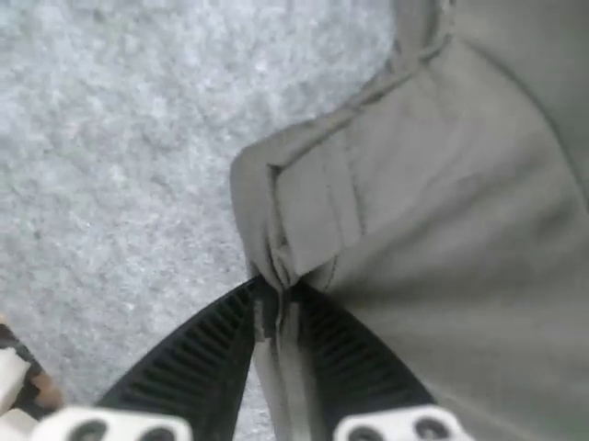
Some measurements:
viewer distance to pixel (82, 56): 9.6 cm
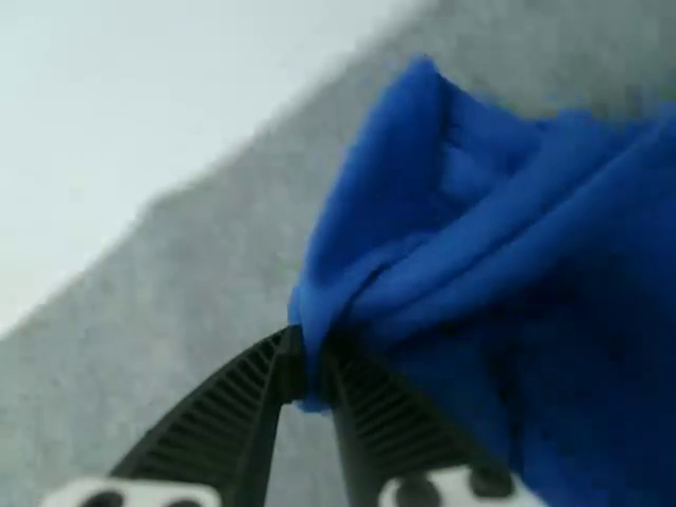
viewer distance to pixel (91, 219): 31.2 cm
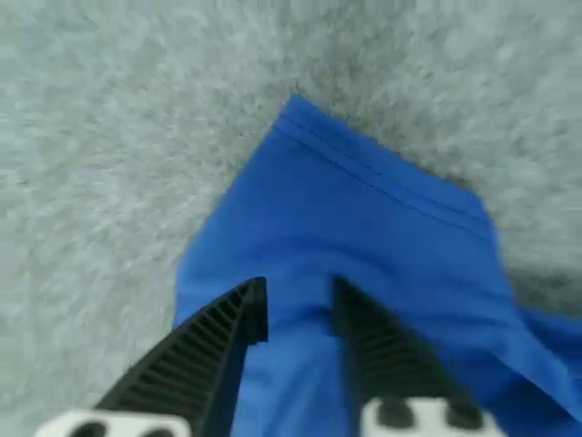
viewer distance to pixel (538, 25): 17.6 cm
